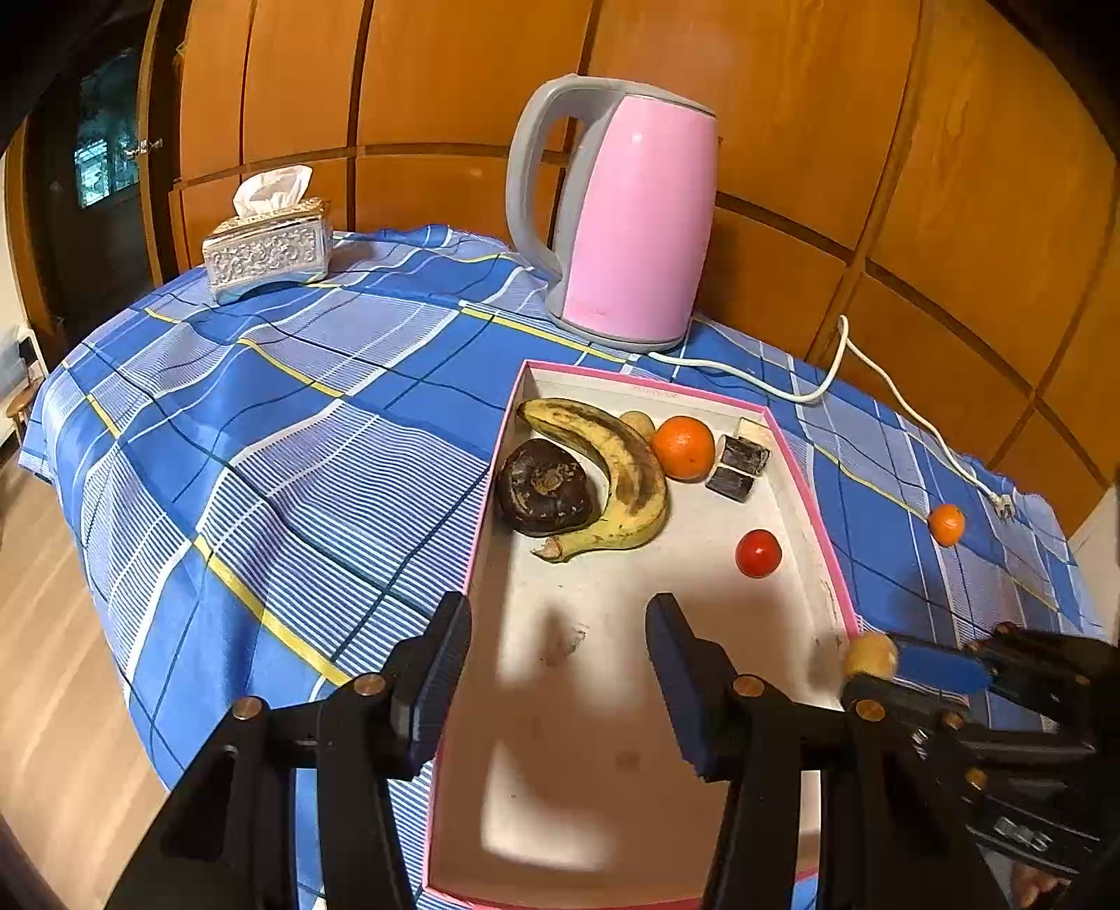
Q1. Of the red tomato @ x=757, y=554 or the dark round fruit @ x=545, y=486, which one would someone be wrong to call the one on the left in this photo?
A1. the red tomato

Q2. In the camera view, does sliding the red tomato @ x=757, y=554 toward the dark round fruit @ x=545, y=486 mean moving it left or right?
A2. left

Q3. After spinning the image half a turn, is the silver tissue box @ x=268, y=245 on the right-hand side?
A3. yes

